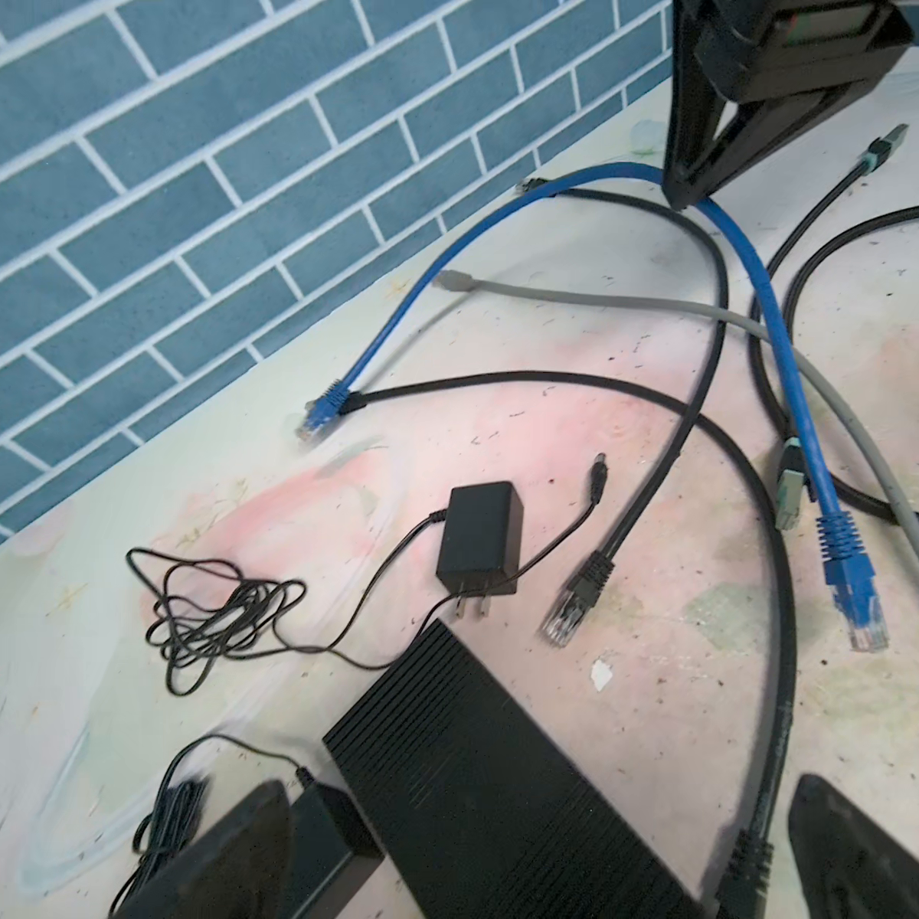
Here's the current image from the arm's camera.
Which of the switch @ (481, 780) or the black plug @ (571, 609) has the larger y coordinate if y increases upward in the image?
The black plug

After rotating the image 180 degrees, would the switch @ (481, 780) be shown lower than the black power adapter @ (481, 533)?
No

